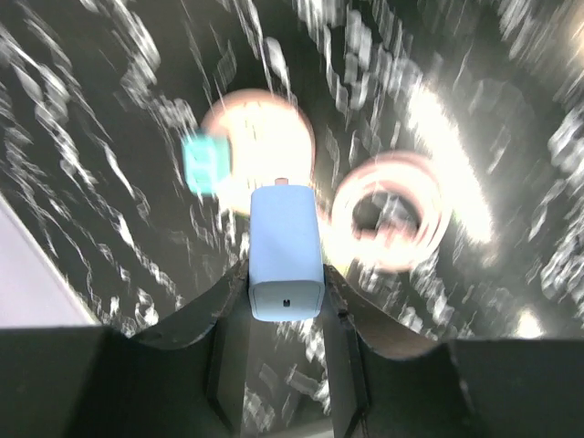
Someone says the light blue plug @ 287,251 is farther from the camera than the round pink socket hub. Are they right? No
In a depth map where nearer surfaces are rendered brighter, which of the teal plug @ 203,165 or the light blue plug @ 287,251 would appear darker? The teal plug
